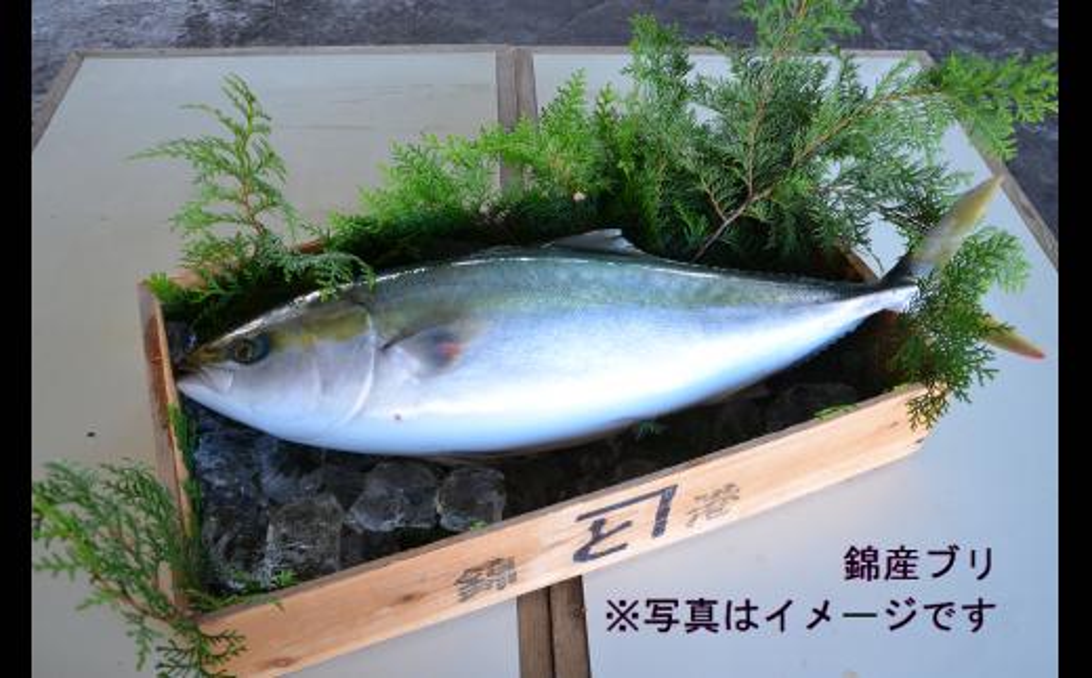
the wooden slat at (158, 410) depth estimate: 1.44m.
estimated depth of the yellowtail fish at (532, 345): 1.42m.
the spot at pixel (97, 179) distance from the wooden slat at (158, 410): 0.59m.
